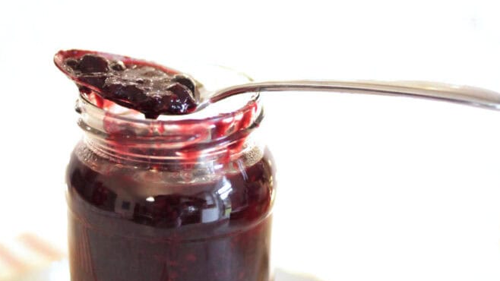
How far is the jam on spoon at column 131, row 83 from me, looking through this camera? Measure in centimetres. Approx. 46.4 cm.
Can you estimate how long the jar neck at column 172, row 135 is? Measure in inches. Approx. 2.3 in.
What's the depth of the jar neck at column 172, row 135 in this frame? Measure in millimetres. Approx. 456 mm.
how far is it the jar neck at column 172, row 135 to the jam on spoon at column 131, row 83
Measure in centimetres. Approx. 2.5 cm.
